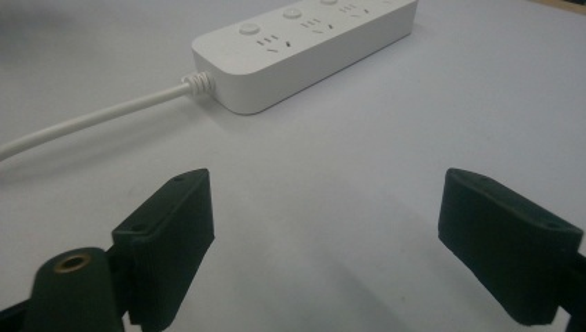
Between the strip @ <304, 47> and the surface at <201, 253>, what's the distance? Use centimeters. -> 16.1 cm.
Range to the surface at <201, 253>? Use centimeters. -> 8.7 cm.
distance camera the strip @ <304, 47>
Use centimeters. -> 20.3 cm.
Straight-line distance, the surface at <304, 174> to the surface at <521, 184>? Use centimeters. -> 12.0 cm.
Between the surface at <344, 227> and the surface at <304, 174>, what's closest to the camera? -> The surface at <344, 227>.
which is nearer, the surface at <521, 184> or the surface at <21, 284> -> The surface at <21, 284>.
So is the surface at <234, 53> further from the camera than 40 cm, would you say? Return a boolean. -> False
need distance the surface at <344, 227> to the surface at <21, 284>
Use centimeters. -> 14.0 cm.
